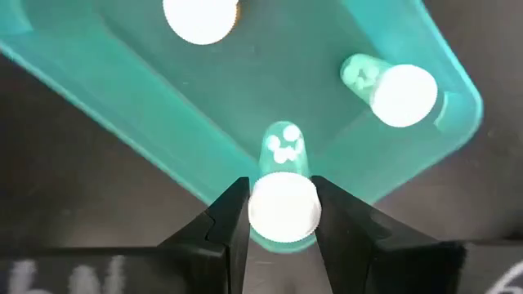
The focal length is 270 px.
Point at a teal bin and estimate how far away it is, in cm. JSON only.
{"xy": [147, 97], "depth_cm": 15.4}
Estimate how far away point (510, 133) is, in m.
0.196
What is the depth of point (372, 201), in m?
0.141
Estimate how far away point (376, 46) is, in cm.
16.1
